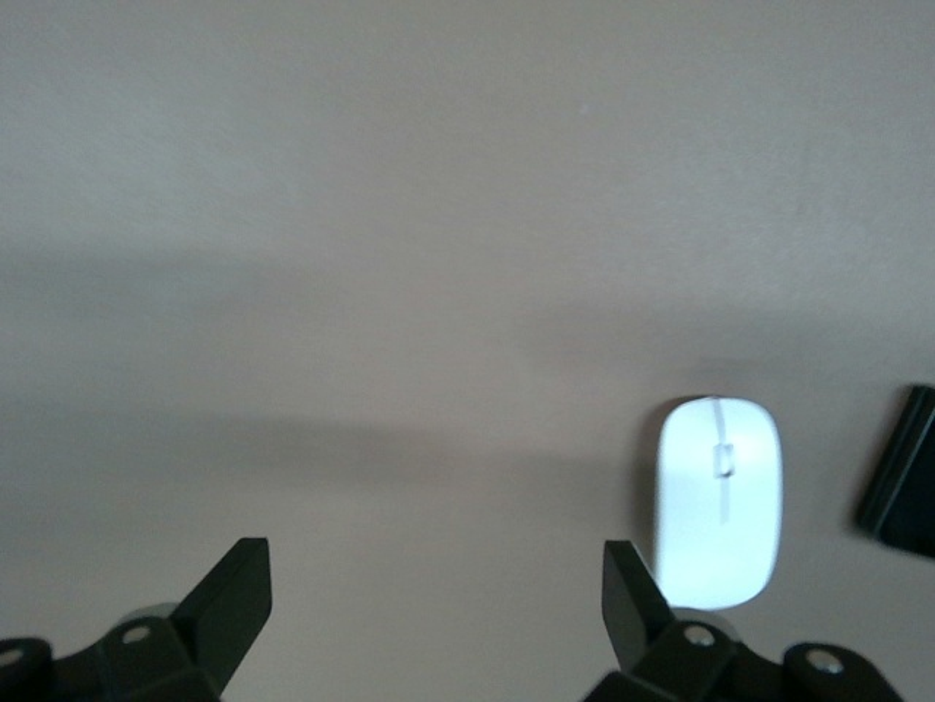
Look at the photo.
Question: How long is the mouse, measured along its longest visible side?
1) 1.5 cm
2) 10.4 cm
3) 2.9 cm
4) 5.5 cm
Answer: 2) 10.4 cm

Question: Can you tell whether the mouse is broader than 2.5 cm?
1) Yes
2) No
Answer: 1) Yes

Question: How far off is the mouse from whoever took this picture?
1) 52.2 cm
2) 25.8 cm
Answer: 2) 25.8 cm

